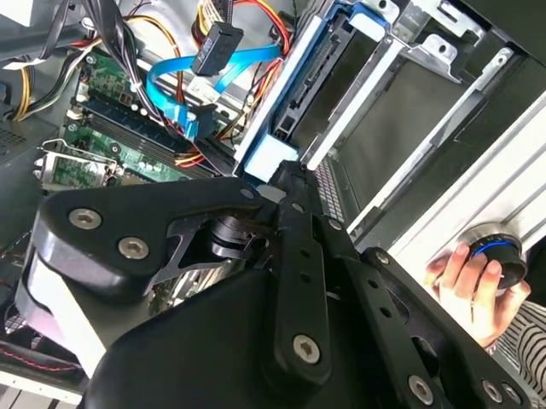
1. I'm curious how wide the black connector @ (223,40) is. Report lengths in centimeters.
Around 1.3 centimeters
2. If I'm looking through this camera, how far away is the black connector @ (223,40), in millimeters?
Around 138 millimeters
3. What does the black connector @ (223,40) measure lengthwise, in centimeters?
Around 2.4 centimeters
